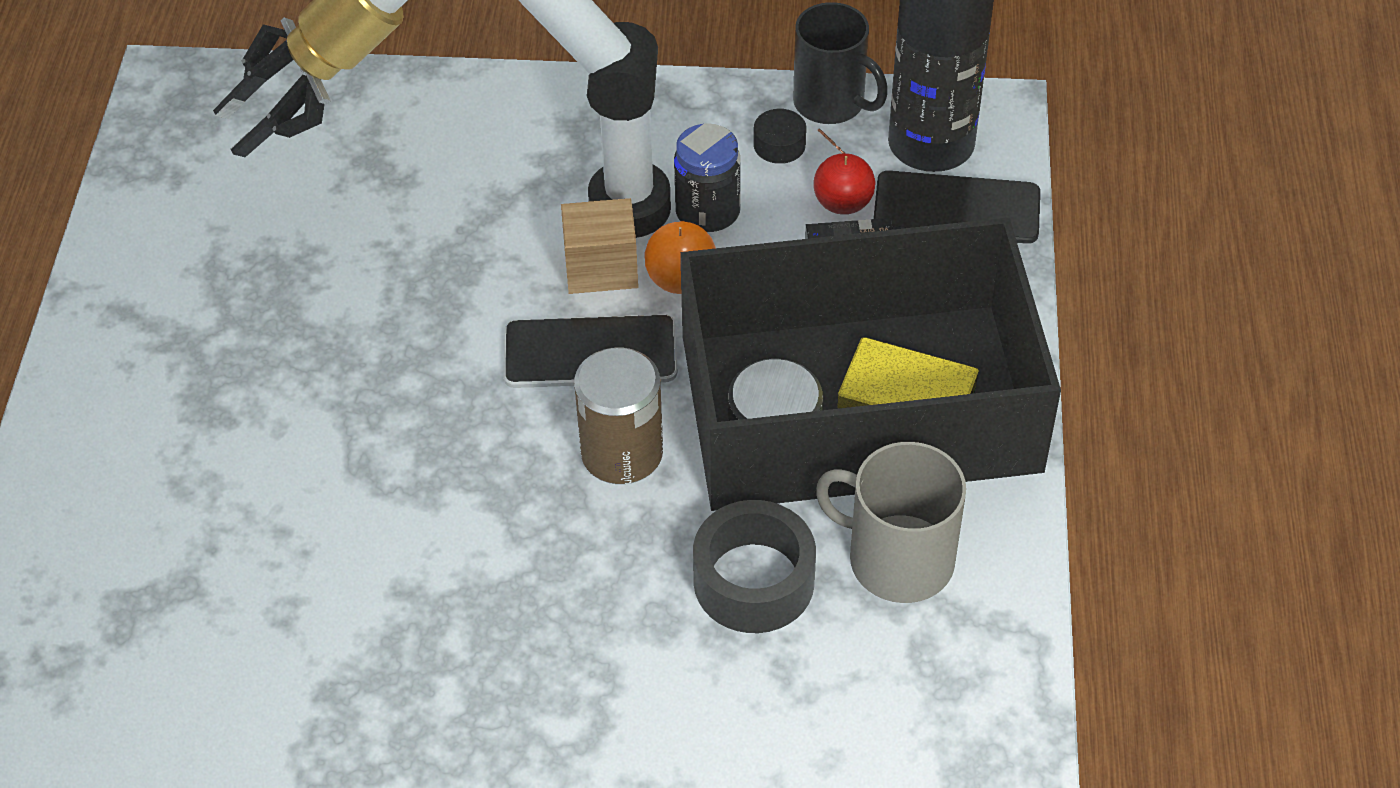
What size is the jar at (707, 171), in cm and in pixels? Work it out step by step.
Actual size ≈ 10.4 cm
Edges: (707, 124), (707, 231)
Size in the image = 231 - 124 = 107 px
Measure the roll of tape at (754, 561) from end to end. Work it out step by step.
Actual size ≈ 11.4 cm
Edges: (754, 500), (754, 632)
Size in the image = 632 - 500 = 132 px
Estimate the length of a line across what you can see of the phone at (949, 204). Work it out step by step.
Actual size ≈ 16.0 cm
Edges: (876, 197), (1039, 214)
Size in the image = sqrt((1039 - 876)^2 + (214 - 197)^2) = 164 px
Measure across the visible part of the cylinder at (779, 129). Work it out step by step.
Actual size ≈ 5.7 cm
Edges: (779, 109), (779, 163)
Size in the image = 163 - 109 = 54 px
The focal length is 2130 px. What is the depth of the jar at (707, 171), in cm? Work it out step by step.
Distance from the camera = focal length * actual size / size in the image = 2130 * 10.4 / 107 = 207.0 cm
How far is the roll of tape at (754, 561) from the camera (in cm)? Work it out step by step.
Distance from the camera = focal length * actual size / size in the image = 2130 * 11.4 / 132 = 184.0 cm
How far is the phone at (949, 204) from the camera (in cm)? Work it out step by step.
Distance from the camera = focal length * actual size / size in the image = 2130 * 16.0 / 164 = 207.8 cm
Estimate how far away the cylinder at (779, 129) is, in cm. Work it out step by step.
Distance from the camera = focal length * actual size / size in the image = 2130 * 5.7 / 54 = 224.8 cm
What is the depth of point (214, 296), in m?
2.034
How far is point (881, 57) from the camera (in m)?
3.126
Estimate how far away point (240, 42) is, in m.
3.161
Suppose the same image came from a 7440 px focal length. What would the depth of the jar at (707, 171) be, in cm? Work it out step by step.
Distance from the camera = focal length * actual size / size in the image = 7440 * 10.4 / 107 = 723.1 cm
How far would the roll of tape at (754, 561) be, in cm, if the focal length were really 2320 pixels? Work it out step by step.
Distance from the camera = focal length * actual size / size in the image = 2320 * 11.4 / 132 = 200.4 cm
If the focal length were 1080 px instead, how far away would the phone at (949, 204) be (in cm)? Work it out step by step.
Distance from the camera = focal length * actual size / size in the image = 1080 * 16.0 / 164 = 105.4 cm
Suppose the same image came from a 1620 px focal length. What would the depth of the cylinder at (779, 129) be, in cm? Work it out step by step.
Distance from the camera = focal length * actual size / size in the image = 1620 * 5.7 / 54 = 171.0 cm
